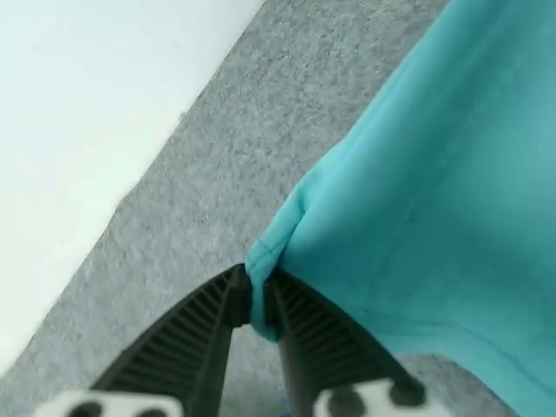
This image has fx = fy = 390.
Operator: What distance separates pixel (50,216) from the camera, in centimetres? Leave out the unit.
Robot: 36.0
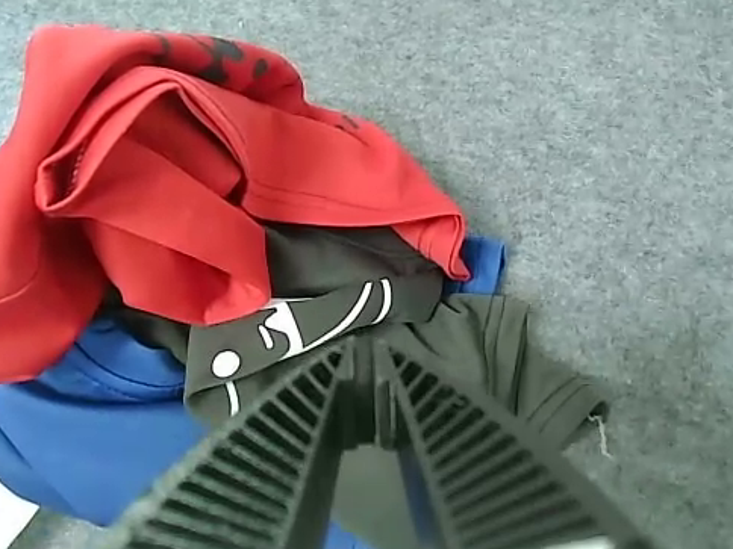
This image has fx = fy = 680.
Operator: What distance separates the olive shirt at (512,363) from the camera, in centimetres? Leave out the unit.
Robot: 32.4
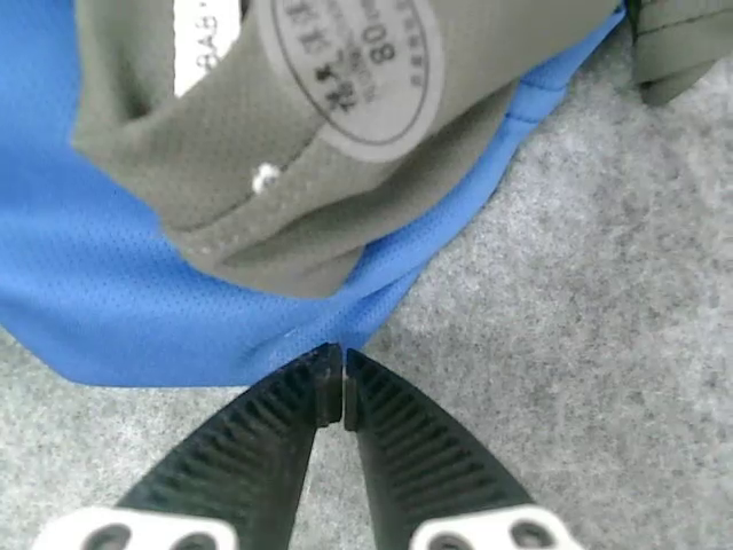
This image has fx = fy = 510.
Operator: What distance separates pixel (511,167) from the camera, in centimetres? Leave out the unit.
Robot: 14.1
